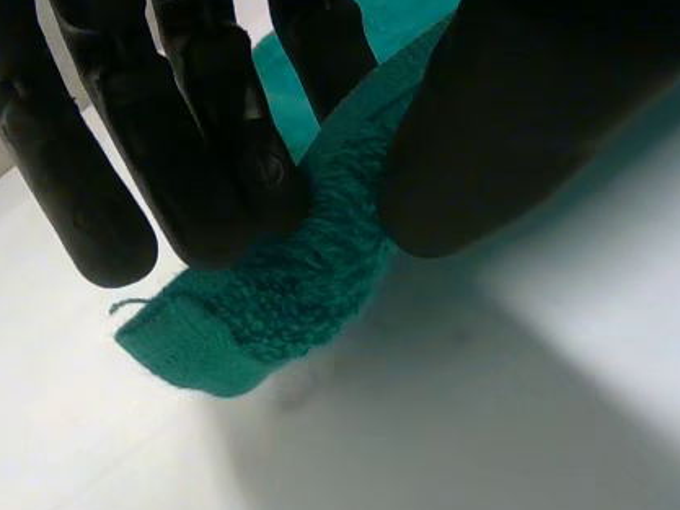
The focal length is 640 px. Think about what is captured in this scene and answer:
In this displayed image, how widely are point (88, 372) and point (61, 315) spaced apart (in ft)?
0.26

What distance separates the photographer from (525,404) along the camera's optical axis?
161 millimetres

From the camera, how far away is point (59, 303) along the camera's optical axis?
362 mm

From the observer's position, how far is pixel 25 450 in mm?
269

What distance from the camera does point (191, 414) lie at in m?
0.23

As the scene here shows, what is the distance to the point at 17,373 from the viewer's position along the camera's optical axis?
0.33 meters

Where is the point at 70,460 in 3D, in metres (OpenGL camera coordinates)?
(-0.108, -0.083, -0.246)

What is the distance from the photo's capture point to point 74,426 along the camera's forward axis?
10.30 inches

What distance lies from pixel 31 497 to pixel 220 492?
104 millimetres

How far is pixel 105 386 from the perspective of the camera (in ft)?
0.89

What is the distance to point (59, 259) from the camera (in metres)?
0.41

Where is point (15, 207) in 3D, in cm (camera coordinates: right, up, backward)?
(-29.4, 4.3, -55.7)

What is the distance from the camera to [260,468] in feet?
0.62

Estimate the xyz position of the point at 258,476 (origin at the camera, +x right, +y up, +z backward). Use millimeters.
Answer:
(-24, -67, -188)
